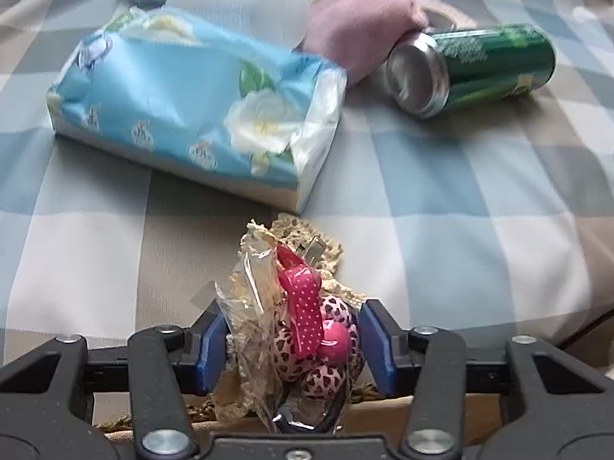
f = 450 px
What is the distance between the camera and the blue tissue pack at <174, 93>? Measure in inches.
7.7

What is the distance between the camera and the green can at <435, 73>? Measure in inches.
9.8

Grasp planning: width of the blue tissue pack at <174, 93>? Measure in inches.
2.9

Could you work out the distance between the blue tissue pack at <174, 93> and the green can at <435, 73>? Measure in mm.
150

